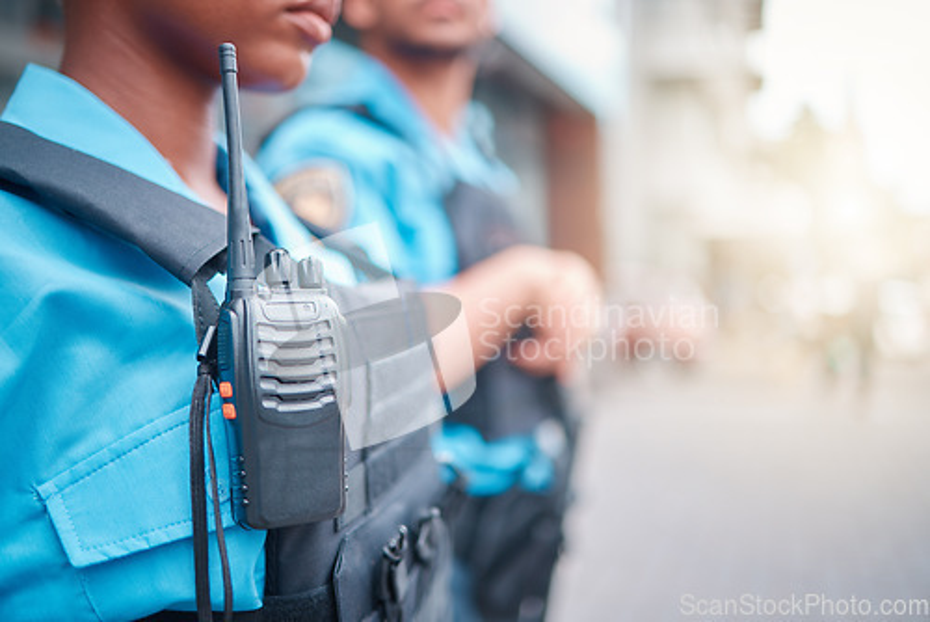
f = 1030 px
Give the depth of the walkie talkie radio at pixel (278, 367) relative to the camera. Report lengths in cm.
Maybe 53.4 cm.
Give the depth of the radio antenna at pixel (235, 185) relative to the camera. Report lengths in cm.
Maybe 55.1 cm.
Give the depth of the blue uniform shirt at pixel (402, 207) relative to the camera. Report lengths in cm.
Maybe 91.4 cm.
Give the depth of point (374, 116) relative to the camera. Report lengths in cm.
Maybe 93.9 cm.
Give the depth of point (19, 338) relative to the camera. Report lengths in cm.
Maybe 53.2 cm.
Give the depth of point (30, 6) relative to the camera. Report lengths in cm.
Maybe 114.8 cm.
